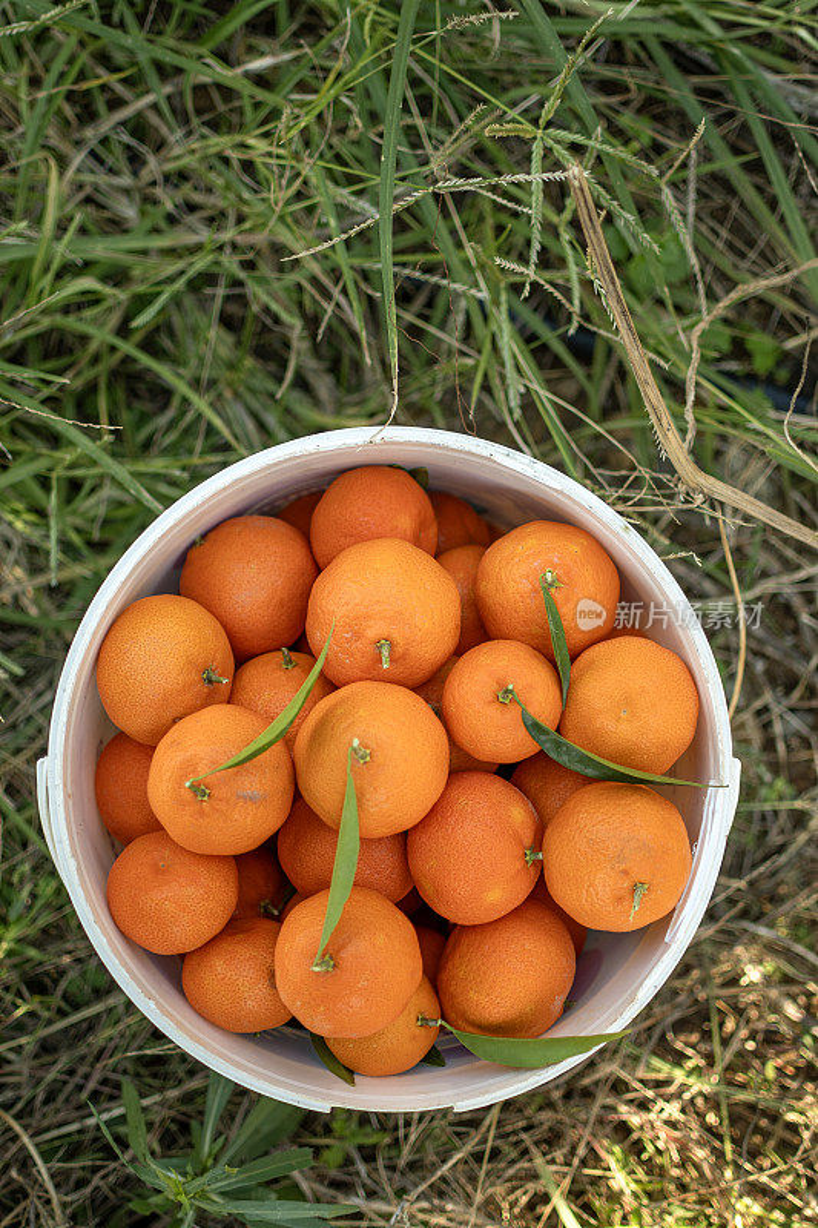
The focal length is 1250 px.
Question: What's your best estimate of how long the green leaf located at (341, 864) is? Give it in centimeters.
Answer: 8.2 centimeters.

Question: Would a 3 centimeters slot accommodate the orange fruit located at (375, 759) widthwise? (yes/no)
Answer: No.

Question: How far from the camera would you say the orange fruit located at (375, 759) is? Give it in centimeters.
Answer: 48.2 centimeters.

